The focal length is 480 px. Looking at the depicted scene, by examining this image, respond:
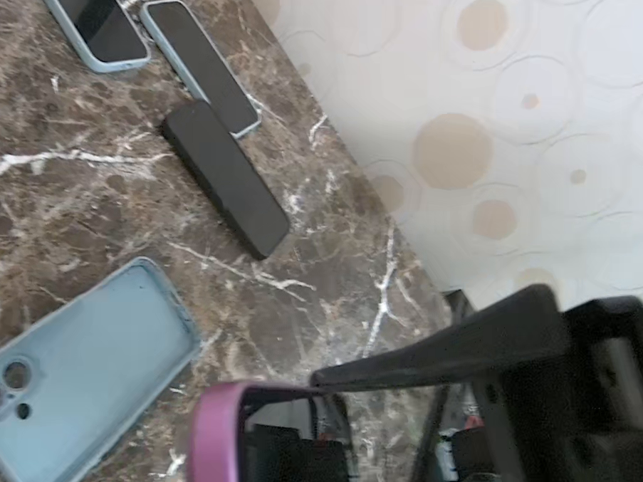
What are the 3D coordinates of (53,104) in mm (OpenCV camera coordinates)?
(-196, -93, 321)

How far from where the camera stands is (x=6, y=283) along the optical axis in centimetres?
24.3

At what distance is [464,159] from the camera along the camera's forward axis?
72.9 centimetres

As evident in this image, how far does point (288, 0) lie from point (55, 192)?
548mm

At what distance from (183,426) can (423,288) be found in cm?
45.0

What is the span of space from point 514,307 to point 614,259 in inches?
25.20

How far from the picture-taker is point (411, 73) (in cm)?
71.3

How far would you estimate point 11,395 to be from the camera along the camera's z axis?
222mm

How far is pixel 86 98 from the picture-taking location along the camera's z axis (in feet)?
1.15

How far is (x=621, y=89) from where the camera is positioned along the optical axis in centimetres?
64.7

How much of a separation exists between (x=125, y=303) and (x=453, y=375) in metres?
0.22

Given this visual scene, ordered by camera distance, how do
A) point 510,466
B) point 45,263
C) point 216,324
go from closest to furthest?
point 510,466
point 45,263
point 216,324

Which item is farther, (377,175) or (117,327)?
(377,175)

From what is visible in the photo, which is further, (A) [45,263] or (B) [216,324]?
(B) [216,324]

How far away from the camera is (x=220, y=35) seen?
55.6 cm

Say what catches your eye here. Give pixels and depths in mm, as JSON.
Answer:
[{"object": "blue phone case", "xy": [80, 386], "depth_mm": 252}]

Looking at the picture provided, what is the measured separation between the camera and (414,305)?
643 millimetres

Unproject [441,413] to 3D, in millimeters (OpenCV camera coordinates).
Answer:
(125, 176, 548)
